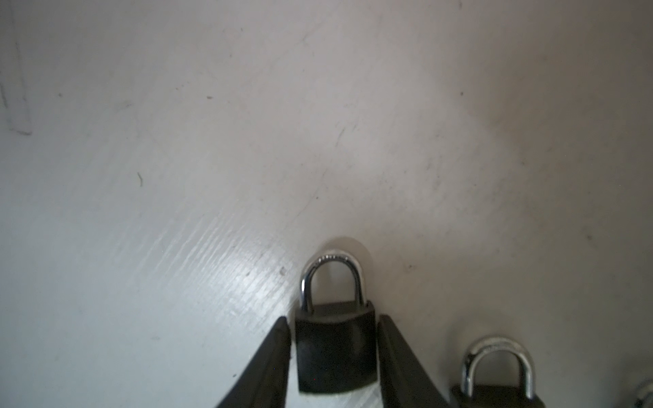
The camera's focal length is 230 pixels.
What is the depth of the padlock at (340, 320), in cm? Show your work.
Real size ≈ 3.2 cm
Edges: (295, 323), (375, 319)
Apparent size = sqrt((375 - 295)^2 + (323 - 319)^2) = 80 px
Distance from the camera = focal length * real size / apparent size = 230 * 3.2 / 80 = 9.2 cm
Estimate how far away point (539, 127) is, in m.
0.09
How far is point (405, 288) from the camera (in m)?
0.10
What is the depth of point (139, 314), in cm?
10.3
